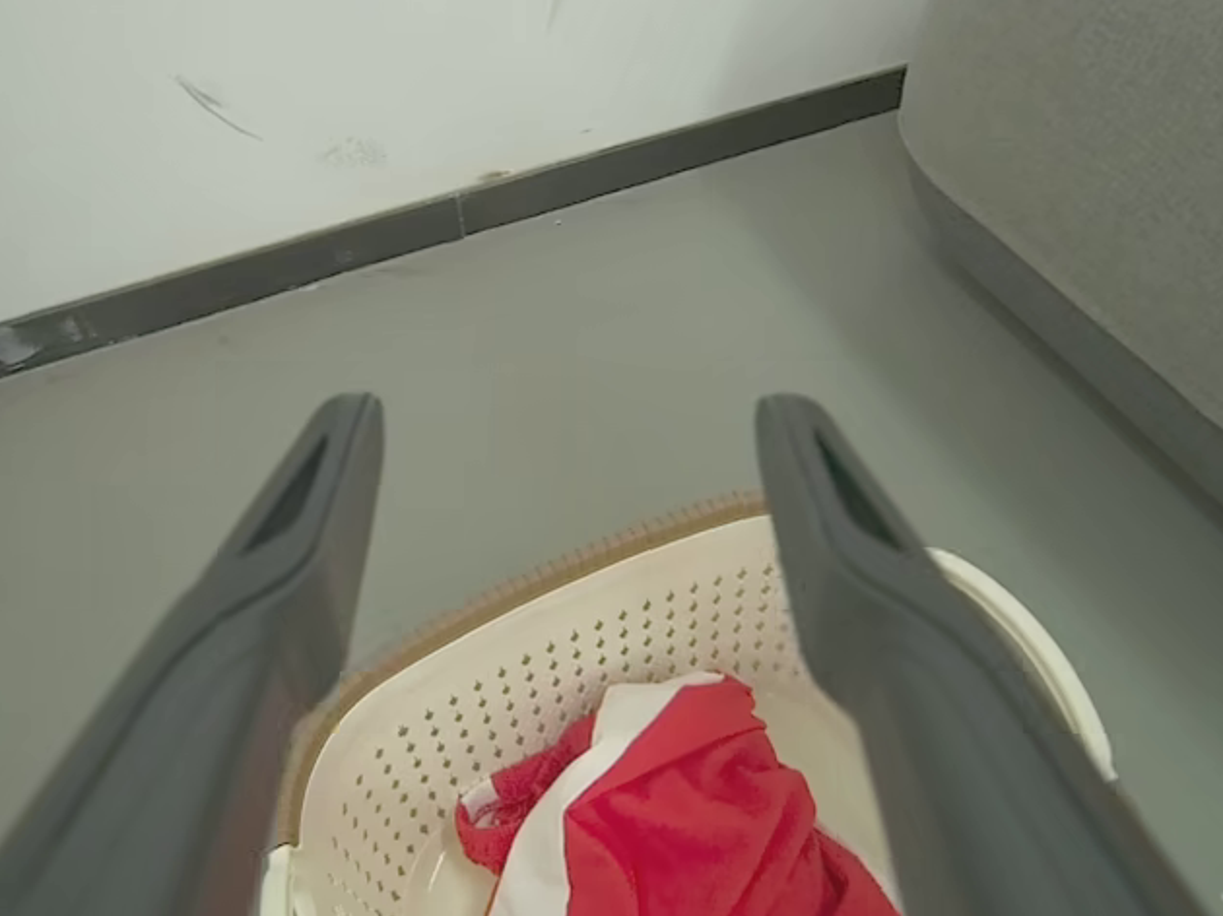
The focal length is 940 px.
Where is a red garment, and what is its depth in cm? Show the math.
Pixel: (688, 903)
Edges: (462, 843), (835, 843)
Size in the image = 835 - 462 = 373 px
Physical size ~ 18.1 cm
Depth = focal length * physical size / size in the image = 940 * 18.1 / 373 = 45.6 cm
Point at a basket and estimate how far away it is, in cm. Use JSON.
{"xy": [661, 608], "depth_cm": 47.7}
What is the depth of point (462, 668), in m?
0.431
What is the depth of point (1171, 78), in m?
0.483
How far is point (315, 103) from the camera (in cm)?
70.9
